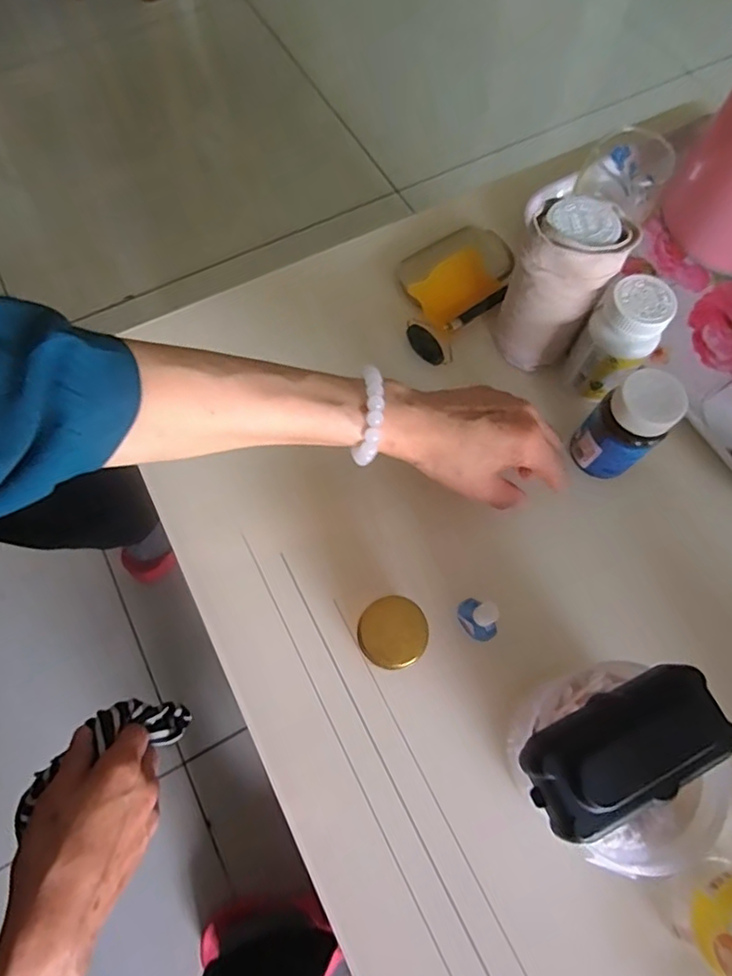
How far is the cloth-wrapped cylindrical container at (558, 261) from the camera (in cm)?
41.5
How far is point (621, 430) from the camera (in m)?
0.36
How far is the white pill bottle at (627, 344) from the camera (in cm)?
40.6
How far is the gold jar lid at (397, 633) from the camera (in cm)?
32.2
